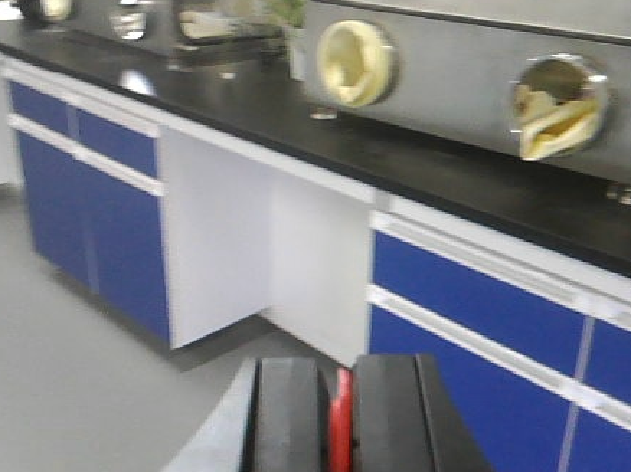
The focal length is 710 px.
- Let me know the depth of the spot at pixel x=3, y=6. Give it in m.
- 2.507 m
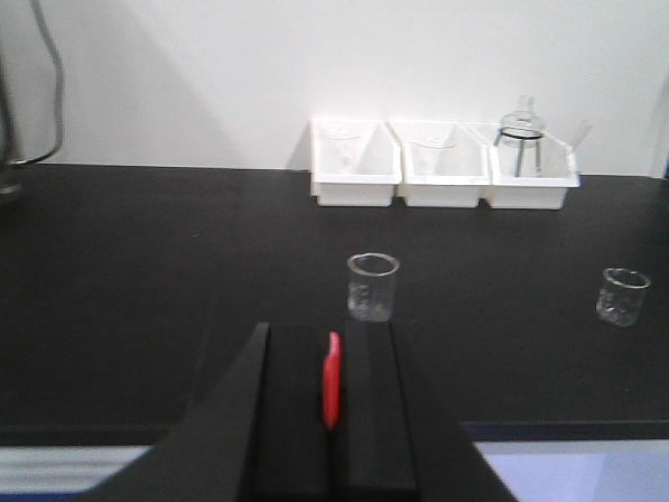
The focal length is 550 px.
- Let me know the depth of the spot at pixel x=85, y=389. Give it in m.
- 0.540 m
